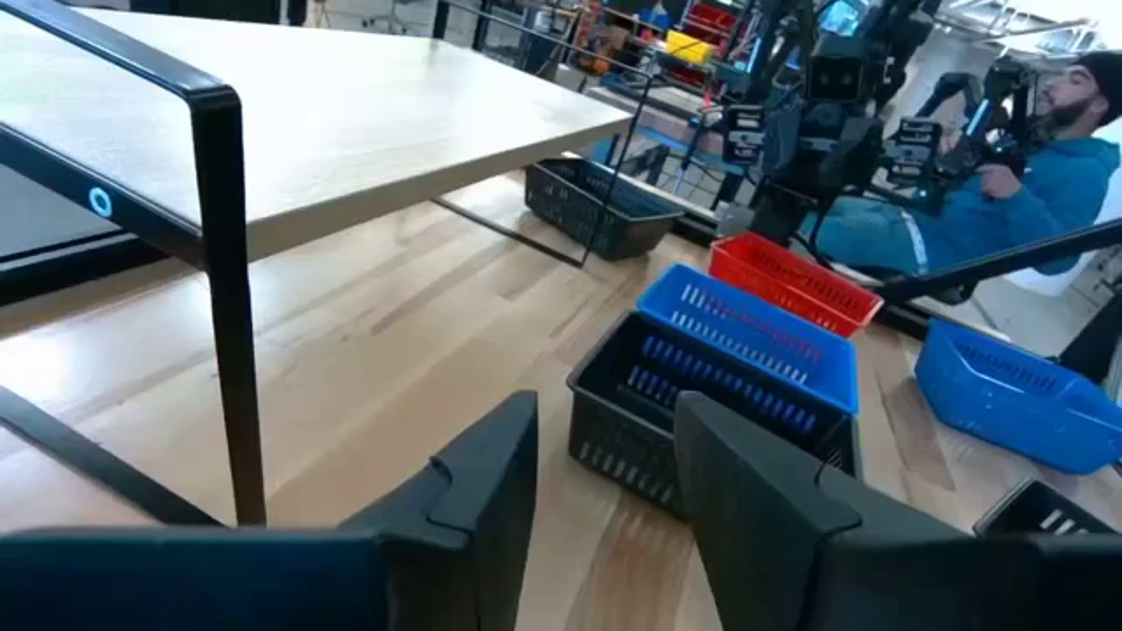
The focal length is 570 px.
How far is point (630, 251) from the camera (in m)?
0.600
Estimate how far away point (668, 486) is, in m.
0.294
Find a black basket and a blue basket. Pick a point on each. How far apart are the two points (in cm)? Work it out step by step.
Black basket: pixel (563, 204), depth ~ 59.6 cm
Blue basket: pixel (1003, 395), depth ~ 47.0 cm
Gap in the image plane ~ 41.2 cm
Depth gap = 59.6 - 47.0 = 12.6 cm
Straight-line distance = sqrt(gap in the image plane**2 + depth gap**2) = sqrt(41.2**2 + 12.6**2) = 43.1 cm
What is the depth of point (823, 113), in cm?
52.7
